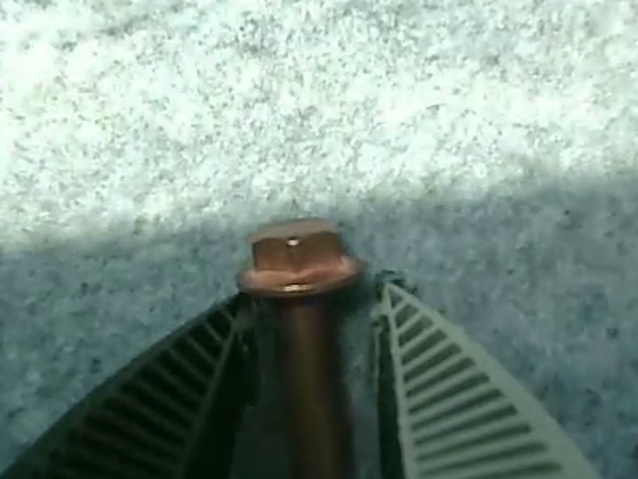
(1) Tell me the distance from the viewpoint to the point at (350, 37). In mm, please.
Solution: Roughly 125 millimeters.
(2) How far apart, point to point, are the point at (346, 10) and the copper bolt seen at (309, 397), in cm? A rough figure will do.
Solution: They're about 7 centimeters apart.
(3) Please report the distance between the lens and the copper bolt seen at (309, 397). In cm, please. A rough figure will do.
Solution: About 12 centimeters.
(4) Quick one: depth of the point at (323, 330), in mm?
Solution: I'd estimate 116 millimeters.
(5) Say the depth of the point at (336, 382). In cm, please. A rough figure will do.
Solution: About 12 centimeters from the camera.
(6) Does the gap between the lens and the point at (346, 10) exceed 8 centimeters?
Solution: yes
